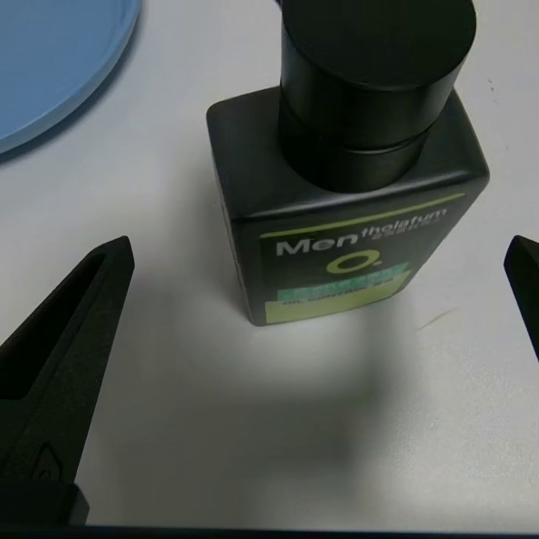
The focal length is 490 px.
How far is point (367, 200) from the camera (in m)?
0.107
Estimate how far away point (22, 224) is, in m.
0.218
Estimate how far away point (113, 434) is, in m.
0.186
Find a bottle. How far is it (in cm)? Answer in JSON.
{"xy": [352, 169], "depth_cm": 9.7}
